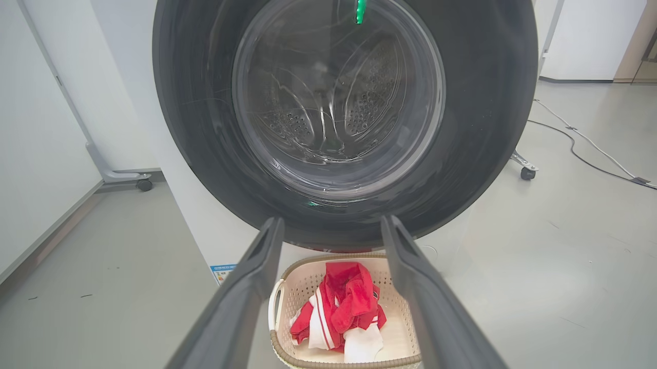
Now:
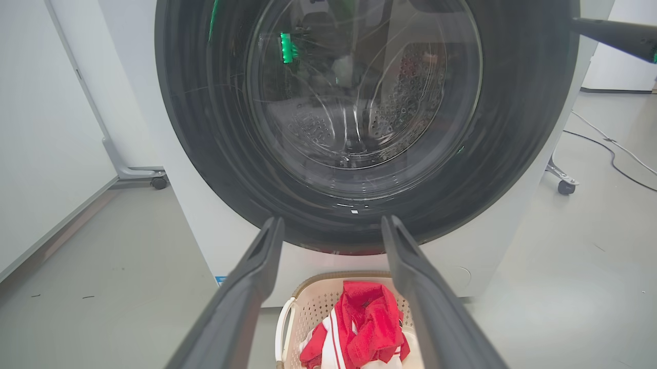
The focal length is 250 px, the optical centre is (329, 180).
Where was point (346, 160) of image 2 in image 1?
[326, 158]
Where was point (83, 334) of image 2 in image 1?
[85, 330]
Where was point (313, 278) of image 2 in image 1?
[299, 261]
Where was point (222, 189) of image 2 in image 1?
[215, 187]
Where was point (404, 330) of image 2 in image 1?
[382, 303]
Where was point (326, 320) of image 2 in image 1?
[312, 298]
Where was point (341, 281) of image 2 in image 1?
[323, 263]
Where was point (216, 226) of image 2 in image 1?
[210, 220]
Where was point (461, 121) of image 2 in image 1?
[417, 121]
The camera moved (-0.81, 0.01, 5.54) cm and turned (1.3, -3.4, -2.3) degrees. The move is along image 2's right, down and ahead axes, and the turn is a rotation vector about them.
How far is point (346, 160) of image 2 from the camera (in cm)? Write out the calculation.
In image 1: (326, 158)
Lens distortion: small
With the camera's turn undone = (326, 158) rotated by (-1.3, 3.4, 2.3) degrees = (342, 164)
Parallax in x = 342 - 346 = -4 px, too small to triangulate
Depth ≈ 37.8 cm
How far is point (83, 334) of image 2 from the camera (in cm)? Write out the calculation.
In image 1: (85, 330)
Lens distortion: too large to triangulate
Depth ≈ 48.6 cm
